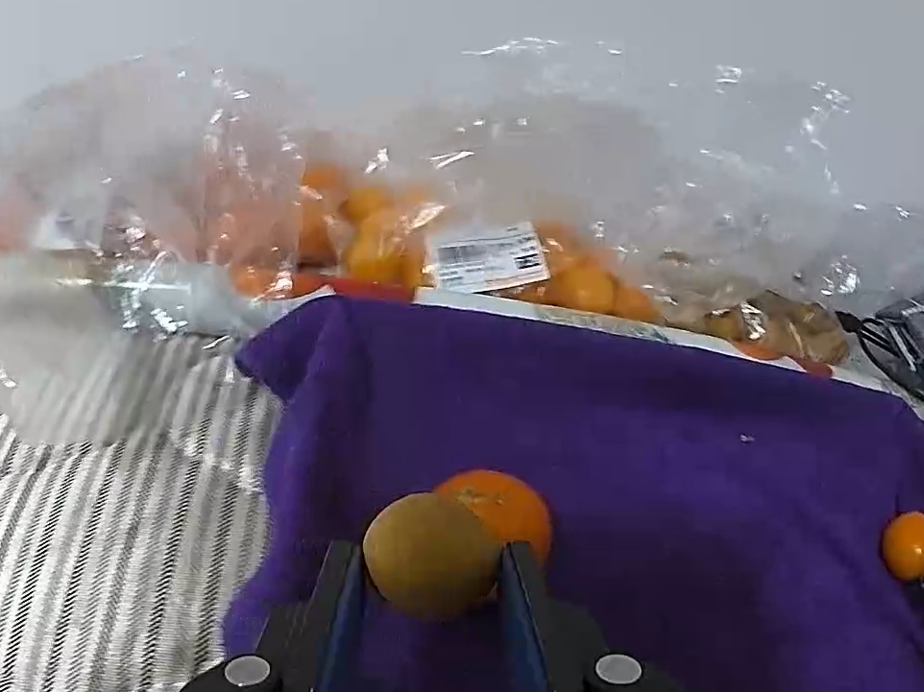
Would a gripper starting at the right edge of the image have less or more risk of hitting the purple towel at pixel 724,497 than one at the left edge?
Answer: more
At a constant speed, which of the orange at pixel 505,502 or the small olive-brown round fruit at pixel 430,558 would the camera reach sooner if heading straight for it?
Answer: the small olive-brown round fruit
